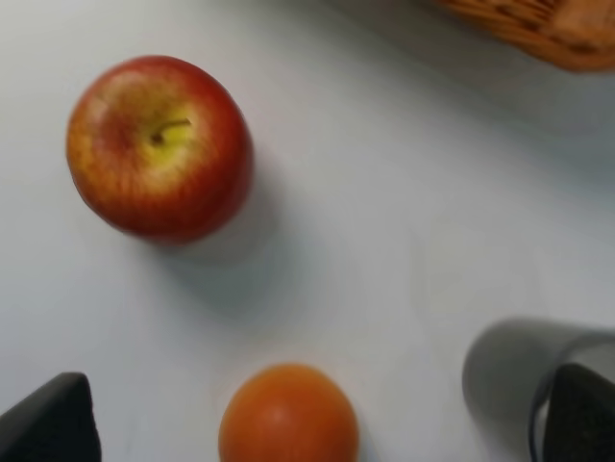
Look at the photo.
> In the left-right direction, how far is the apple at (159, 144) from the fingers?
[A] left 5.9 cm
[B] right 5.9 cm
[A] left 5.9 cm
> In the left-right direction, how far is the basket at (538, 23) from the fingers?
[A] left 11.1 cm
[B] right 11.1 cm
[B] right 11.1 cm
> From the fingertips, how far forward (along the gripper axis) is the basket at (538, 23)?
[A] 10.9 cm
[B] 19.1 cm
[B] 19.1 cm
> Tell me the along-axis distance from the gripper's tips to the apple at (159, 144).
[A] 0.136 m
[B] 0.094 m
[A] 0.136 m
